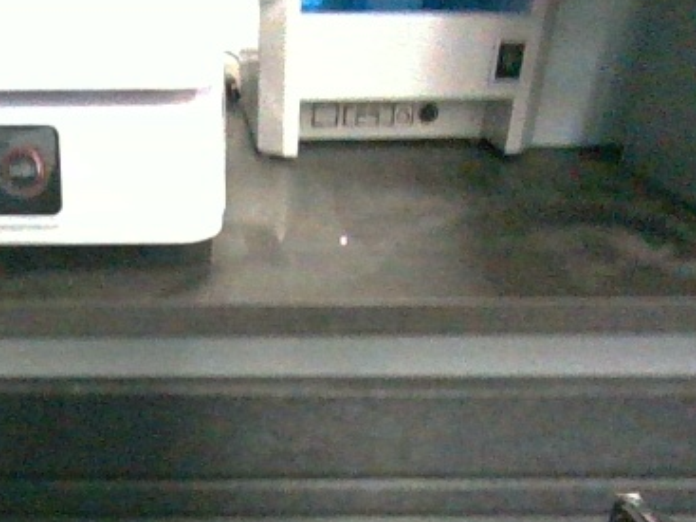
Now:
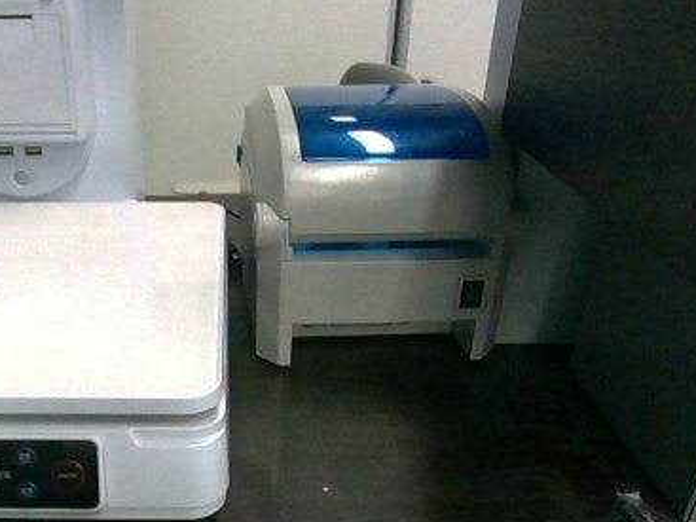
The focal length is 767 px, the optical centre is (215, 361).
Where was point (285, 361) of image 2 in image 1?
[292, 151]
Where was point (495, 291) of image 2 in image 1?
[536, 65]
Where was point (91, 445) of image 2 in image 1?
[51, 131]
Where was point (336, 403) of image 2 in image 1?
[352, 184]
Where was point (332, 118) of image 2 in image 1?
out of view
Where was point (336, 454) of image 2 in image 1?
[354, 219]
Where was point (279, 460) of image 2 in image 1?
[286, 224]
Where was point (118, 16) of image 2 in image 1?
out of view
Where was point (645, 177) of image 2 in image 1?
out of view
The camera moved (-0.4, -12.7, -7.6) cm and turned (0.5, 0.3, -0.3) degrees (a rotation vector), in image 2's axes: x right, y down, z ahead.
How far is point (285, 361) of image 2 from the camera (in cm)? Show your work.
In image 1: (292, 151)
Lens distortion: small
With the camera's turn undone = (292, 151) rotated by (-0.5, -0.3, 0.3) degrees = (289, 159)
Shift in y = 159 − 361 = -202 px
Pixels from centre = 159 − 361 = -202 px
Depth = (focal length × move down − pixels from centre × move ahead) / shift = (767 × (-12.7) − (-202) × (-7.6)) / (-202) = (-9740.9 − 1535.2) / (-202) = -11276.1 / (-202) = 55.8 cm
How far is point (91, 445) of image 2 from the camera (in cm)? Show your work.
In image 1: (51, 131)
Lens distortion: small
With the camera's turn undone = (51, 131) rotated by (-0.5, -0.3, 0.3) degrees = (48, 137)
Shift in y = 137 − 445 = -308 px
Pixels from centre = 137 − 361 = -224 px
Depth = (focal length × move down − pixels from centre × move ahead) / shift = (767 × (-12.7) − (-224) × (-7.6)) / (-308) = (-9740.9 − 1702.4) / (-308) = -11443.3 / (-308) = 37.2 cm
